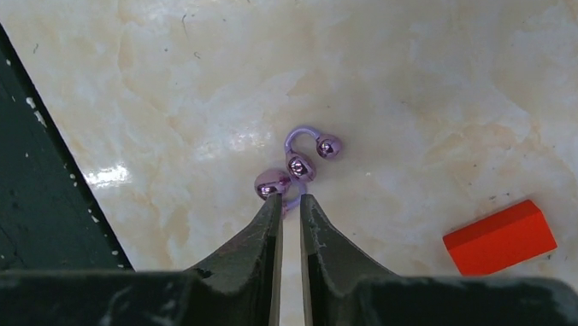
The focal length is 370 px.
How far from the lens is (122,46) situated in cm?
18.5

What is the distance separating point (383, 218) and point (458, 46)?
9.7cm

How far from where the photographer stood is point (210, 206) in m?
0.22

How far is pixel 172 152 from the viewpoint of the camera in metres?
0.21

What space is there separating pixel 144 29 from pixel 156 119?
4.6 centimetres

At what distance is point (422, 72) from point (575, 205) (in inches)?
4.39

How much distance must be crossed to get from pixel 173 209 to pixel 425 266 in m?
0.15

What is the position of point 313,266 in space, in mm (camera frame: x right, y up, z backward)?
(6, -24, -87)

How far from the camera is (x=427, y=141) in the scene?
0.18m

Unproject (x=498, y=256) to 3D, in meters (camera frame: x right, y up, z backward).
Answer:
(0.111, -0.050, -0.192)

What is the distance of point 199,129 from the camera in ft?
0.65

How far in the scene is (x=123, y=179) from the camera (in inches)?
8.53

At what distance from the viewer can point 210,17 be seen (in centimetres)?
17.4

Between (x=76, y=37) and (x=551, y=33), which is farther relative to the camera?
(x=76, y=37)

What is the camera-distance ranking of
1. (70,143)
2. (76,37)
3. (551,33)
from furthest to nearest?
(70,143) → (76,37) → (551,33)

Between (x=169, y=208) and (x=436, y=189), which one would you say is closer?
(x=436, y=189)

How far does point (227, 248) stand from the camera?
9.3cm

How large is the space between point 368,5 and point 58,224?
0.22 meters

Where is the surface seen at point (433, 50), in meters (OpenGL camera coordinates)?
(0.067, 0.052, -0.168)

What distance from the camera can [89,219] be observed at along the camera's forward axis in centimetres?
23.0

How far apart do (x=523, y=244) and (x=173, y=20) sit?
210 millimetres

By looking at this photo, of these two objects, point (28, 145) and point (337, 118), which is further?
point (28, 145)

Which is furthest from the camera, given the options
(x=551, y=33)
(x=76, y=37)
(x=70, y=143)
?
(x=70, y=143)
